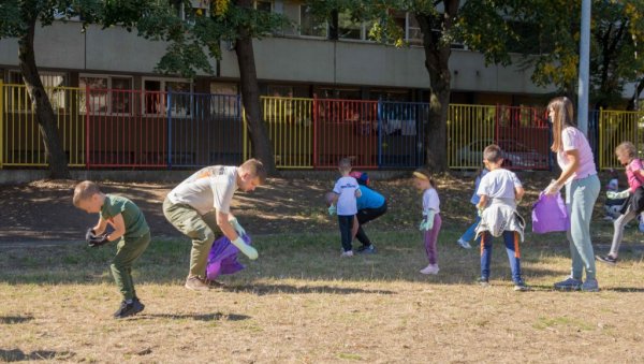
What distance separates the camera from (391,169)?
23672mm

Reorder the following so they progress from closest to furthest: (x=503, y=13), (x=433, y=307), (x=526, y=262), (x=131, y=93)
1. (x=433, y=307)
2. (x=526, y=262)
3. (x=131, y=93)
4. (x=503, y=13)

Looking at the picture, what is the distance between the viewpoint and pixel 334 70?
29375mm

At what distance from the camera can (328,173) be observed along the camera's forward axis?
22.0 m

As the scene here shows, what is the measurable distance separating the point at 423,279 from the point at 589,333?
2.93 m

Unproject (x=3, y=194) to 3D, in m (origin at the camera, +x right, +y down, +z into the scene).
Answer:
(-6.66, 0.27, 17.45)

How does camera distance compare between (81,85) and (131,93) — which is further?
(81,85)

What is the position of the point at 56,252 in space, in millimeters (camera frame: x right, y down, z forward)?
(-3862, 1030, 12125)

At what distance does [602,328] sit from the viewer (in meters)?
6.97

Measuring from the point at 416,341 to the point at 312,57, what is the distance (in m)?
23.3

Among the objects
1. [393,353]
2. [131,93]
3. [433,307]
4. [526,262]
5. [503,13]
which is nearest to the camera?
[393,353]

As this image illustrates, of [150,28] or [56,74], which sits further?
[56,74]

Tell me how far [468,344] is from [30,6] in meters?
12.5

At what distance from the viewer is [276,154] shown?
2327cm

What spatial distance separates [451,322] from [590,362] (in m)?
1.44

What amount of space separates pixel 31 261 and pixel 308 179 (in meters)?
9.63

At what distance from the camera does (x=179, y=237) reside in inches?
556

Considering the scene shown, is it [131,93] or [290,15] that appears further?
[290,15]

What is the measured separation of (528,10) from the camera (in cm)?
2334

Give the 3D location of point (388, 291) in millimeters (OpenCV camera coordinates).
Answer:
(680, 1128, 8594)

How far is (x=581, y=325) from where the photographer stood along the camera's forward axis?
704 cm

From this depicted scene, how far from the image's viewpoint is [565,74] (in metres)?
21.6

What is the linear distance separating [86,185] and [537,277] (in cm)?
550
